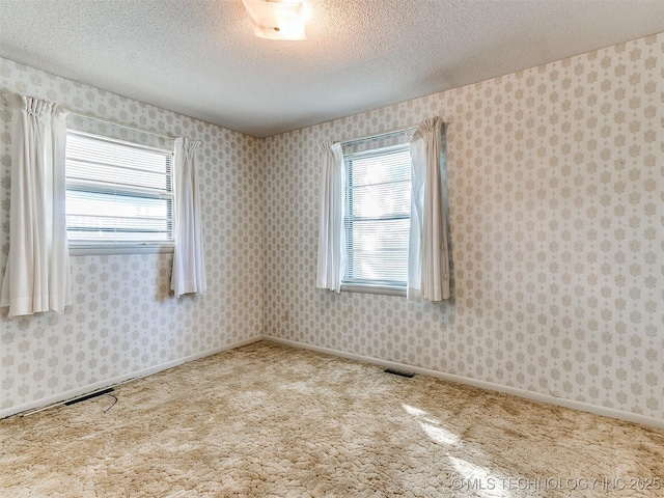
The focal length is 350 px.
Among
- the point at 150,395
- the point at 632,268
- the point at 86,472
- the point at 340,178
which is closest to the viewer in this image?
the point at 86,472

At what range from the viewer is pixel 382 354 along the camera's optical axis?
3535 millimetres

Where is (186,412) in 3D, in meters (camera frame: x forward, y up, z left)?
(2.54, -1.18, 1.06)

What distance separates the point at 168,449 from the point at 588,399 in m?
2.84

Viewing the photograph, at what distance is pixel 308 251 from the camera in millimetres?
4129

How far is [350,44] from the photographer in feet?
7.65

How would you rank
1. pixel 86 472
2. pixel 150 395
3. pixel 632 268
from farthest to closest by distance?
1. pixel 150 395
2. pixel 632 268
3. pixel 86 472

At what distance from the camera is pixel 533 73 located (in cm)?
269

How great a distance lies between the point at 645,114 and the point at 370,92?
6.46 ft

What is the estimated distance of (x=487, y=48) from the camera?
2.41m

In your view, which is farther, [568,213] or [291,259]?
[291,259]

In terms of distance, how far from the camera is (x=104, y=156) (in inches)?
119

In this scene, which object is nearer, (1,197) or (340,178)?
(1,197)

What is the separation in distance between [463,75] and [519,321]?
2.01m

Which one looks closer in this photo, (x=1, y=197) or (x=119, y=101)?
(x=1, y=197)

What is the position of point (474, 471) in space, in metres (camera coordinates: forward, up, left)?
(1.85, -1.18, -0.76)

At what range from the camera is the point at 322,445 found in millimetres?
2102

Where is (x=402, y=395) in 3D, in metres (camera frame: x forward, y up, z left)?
(2.80, -1.18, -0.56)

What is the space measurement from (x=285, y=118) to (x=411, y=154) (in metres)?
1.44

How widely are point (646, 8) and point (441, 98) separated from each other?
139 cm

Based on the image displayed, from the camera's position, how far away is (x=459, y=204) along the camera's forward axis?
3.05 m

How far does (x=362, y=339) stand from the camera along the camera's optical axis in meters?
3.67

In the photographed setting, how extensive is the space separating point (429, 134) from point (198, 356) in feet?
10.6
